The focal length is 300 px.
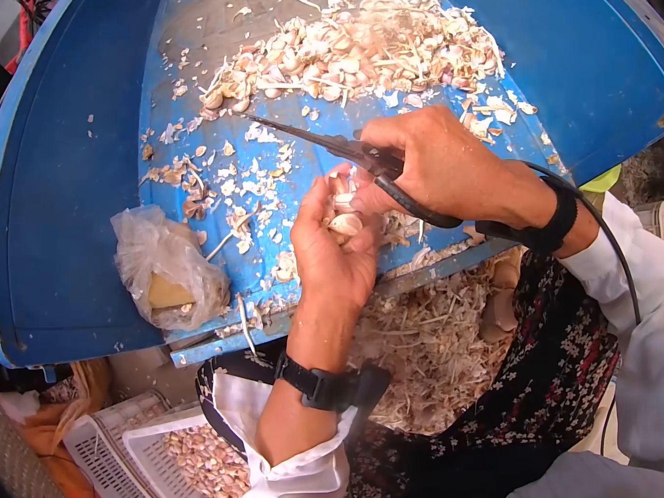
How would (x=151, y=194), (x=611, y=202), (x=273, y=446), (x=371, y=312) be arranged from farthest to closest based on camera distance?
1. (x=371, y=312)
2. (x=151, y=194)
3. (x=273, y=446)
4. (x=611, y=202)

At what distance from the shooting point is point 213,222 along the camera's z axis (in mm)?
352

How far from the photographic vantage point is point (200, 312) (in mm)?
294

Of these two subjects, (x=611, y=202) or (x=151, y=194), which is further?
(x=151, y=194)

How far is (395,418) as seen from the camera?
2.047ft

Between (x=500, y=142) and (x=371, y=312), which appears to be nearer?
(x=500, y=142)

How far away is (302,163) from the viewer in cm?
34.8

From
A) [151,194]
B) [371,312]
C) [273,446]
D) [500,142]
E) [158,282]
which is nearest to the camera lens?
[273,446]

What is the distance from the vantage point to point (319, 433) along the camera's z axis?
227 mm

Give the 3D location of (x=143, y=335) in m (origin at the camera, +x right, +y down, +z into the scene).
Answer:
(-0.231, 0.108, 0.295)

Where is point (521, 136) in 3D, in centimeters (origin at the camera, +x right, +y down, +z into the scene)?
(26.1, -15.3, 32.6)

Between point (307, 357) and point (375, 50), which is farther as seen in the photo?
point (375, 50)

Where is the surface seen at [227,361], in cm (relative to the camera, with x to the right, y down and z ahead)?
(-11.5, 12.2, 29.0)

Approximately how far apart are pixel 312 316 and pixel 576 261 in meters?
0.223

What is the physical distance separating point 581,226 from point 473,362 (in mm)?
503

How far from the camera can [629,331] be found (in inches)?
6.11

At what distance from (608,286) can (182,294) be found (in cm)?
42.3

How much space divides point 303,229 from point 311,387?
0.134 metres

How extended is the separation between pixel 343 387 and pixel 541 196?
0.743 feet

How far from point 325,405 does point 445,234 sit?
0.218 metres

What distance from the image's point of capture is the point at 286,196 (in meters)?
0.344

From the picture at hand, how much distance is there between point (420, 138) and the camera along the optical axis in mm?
173

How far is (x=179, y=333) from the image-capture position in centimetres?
32.8
